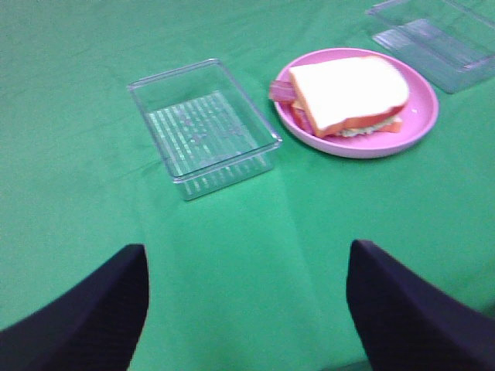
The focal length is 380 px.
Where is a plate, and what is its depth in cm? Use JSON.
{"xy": [418, 115], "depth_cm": 50.5}
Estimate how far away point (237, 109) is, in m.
0.52
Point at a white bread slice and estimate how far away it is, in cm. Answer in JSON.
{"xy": [356, 92], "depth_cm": 48.3}
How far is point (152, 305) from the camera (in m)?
0.36
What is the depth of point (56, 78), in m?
0.60
